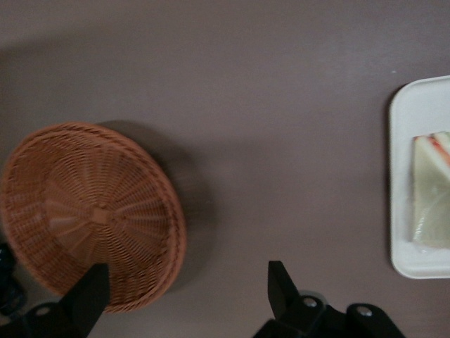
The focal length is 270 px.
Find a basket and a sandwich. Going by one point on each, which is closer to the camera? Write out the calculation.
Basket: pixel (91, 211), depth ≈ 42.6 cm
Sandwich: pixel (430, 190), depth ≈ 35.2 cm
Comparison: 35.2 < 42.6
Closer to the camera: sandwich
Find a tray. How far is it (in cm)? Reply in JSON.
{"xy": [408, 190], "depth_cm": 35.7}
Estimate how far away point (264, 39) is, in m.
0.344
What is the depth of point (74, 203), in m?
0.429
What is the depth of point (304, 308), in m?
0.101
